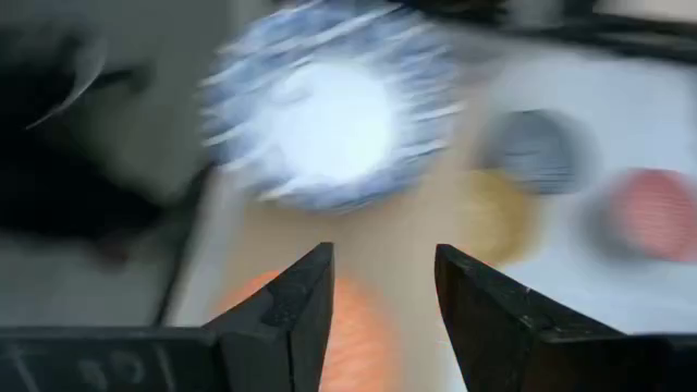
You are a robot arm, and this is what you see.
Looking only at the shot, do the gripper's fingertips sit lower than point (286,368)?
no
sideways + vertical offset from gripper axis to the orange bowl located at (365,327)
right by 7 millimetres / down by 226 millimetres
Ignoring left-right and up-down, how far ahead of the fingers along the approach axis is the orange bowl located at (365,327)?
232 millimetres
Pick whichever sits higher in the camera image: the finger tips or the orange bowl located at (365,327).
the finger tips
